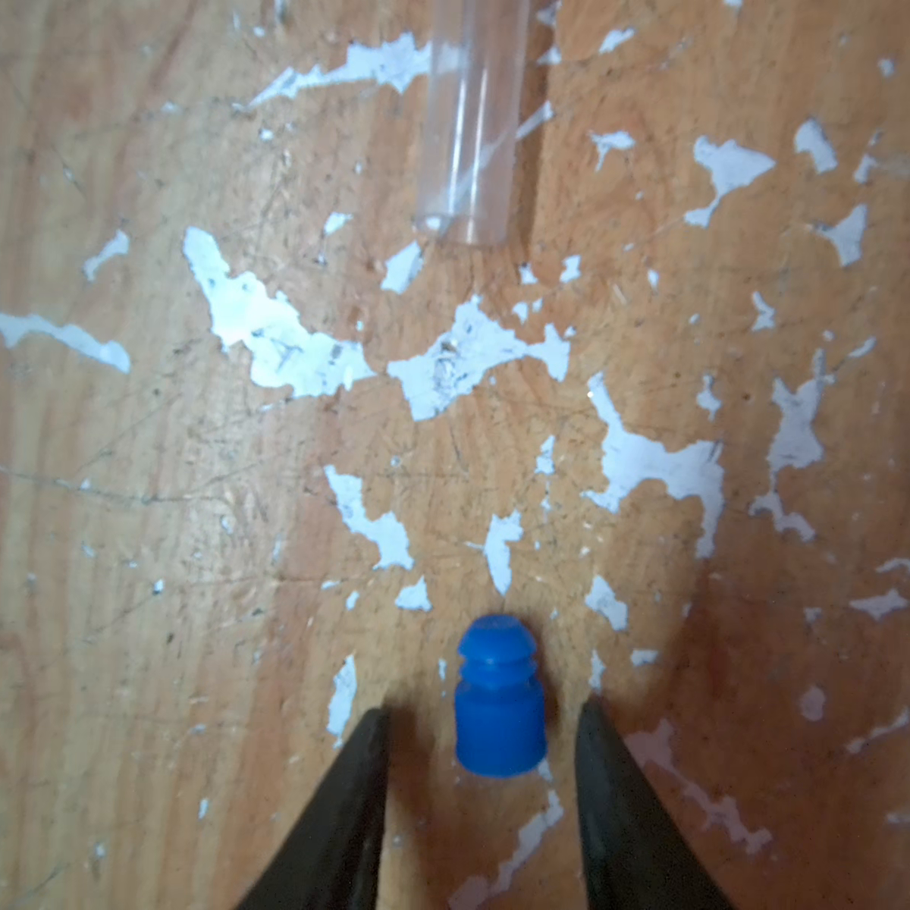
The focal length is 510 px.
**Question:** will need to grip the blue stopper @ (500, 700), how wide is it
**Answer:** ~0.016 m

**Question:** How far off is the blue stopper @ (500, 700) from whoever took this picture?
**Answer:** ~0.085 m

